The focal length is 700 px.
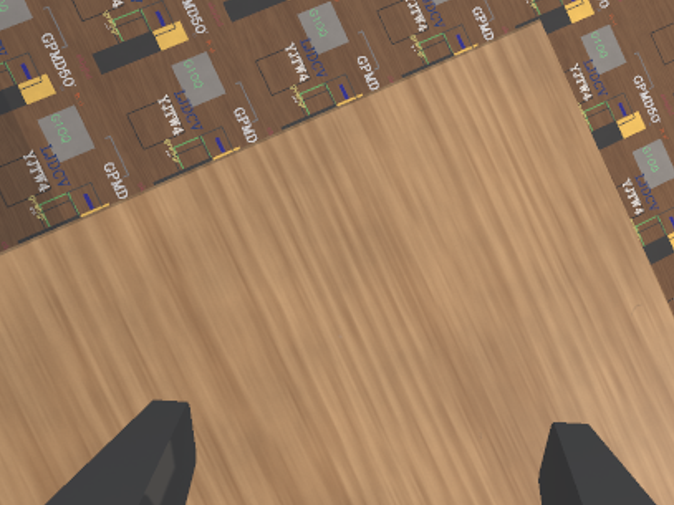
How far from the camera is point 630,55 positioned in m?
1.386

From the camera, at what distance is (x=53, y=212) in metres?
1.254

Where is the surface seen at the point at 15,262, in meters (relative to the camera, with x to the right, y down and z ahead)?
(-0.168, 0.005, 0.375)

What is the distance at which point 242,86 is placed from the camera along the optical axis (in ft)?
4.261

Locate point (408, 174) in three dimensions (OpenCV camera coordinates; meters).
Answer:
(0.041, -0.045, 0.400)

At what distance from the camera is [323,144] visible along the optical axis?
39.5 centimetres

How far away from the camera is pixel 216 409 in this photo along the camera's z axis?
38.3 centimetres

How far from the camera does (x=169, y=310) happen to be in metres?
0.382

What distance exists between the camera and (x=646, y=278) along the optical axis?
413 mm

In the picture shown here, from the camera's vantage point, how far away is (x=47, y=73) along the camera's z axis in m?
1.262

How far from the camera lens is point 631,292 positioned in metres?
0.412
